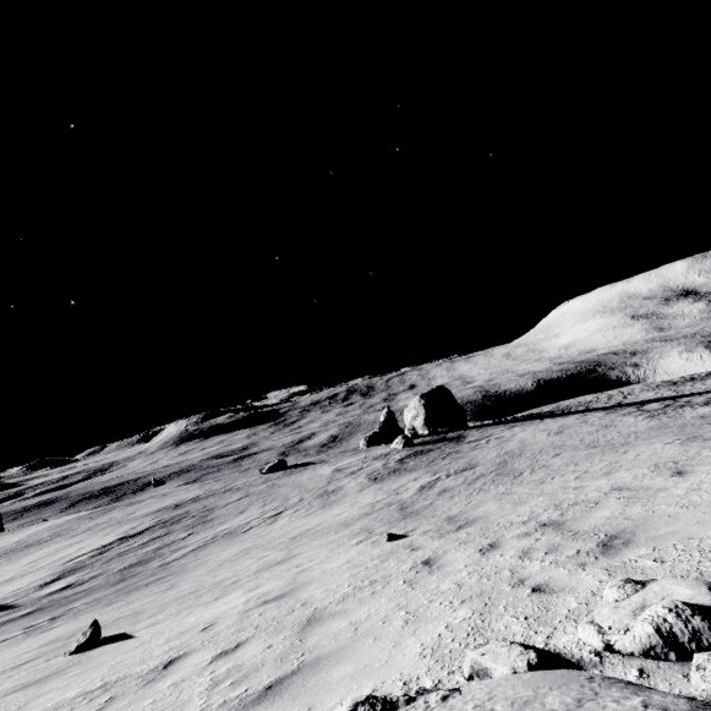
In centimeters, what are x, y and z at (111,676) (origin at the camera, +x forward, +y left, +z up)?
(561, 365, -483)

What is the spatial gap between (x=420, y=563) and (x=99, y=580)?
1806 cm

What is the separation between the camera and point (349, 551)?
33.2ft

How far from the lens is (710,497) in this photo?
5360 millimetres

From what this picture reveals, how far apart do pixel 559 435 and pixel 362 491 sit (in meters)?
11.4

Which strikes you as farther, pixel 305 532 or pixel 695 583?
pixel 305 532

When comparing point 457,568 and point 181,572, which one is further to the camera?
point 181,572

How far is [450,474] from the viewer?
18.8 metres

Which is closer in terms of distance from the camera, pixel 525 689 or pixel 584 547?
pixel 525 689

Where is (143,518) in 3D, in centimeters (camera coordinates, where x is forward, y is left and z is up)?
(3308, 1837, -1430)

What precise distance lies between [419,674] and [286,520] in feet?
58.5

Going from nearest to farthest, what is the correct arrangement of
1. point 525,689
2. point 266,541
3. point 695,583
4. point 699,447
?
1. point 525,689
2. point 695,583
3. point 699,447
4. point 266,541

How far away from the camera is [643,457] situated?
33.5 feet

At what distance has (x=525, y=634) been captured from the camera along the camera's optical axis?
123 inches

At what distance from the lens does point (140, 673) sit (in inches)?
212

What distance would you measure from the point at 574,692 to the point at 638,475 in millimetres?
8249

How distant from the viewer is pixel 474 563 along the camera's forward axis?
18.6 ft

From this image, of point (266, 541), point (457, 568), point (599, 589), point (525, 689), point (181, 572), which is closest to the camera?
point (525, 689)

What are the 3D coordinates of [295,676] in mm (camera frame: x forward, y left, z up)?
(3735, 595, -3188)

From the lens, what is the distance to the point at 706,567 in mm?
3338

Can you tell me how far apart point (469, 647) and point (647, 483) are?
6.06m

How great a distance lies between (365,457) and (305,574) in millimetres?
29722

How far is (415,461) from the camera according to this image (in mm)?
26884
